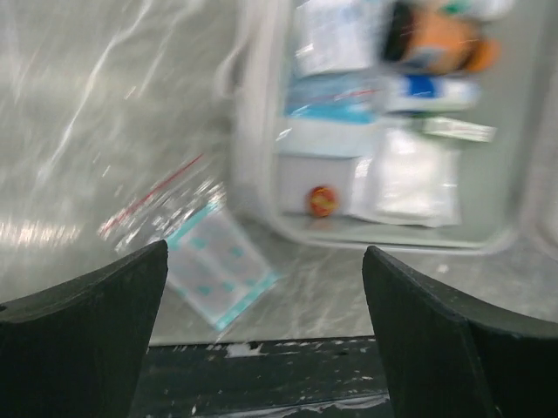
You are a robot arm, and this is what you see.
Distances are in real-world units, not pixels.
The straight-line distance between pixel (455,120) and pixel (395,39) is 0.082 metres.
Between pixel (455,120) and pixel (58,126), the object deeper in the scene is pixel (455,120).
Measured from the camera, pixel (140,278) is 0.120 metres away.
From the viewpoint of this photo, pixel (513,231) is 0.261 metres away.
The Euclidean distance from pixel (140,278) to pixel (426,251) measures 0.200 metres.
The real-world distance between pixel (58,126) and pixel (513,231) is approximately 0.336 metres.
